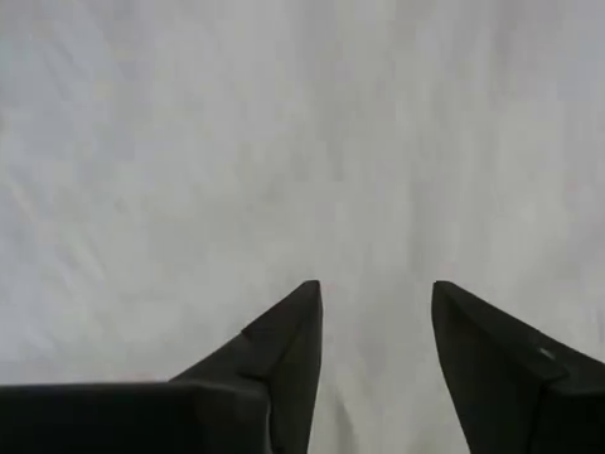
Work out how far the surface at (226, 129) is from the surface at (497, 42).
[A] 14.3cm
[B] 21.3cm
[B] 21.3cm
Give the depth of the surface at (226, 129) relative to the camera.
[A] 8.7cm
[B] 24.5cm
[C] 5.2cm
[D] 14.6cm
[B] 24.5cm
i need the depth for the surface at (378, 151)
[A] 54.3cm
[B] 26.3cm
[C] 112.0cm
[B] 26.3cm
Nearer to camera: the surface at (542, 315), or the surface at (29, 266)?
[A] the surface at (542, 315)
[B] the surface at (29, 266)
[B] the surface at (29, 266)
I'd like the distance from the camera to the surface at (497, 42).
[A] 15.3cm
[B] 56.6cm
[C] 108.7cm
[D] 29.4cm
[D] 29.4cm
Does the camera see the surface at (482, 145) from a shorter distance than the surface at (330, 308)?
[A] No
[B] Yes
[A] No
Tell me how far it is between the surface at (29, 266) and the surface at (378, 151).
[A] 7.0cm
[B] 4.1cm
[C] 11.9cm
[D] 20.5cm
[D] 20.5cm
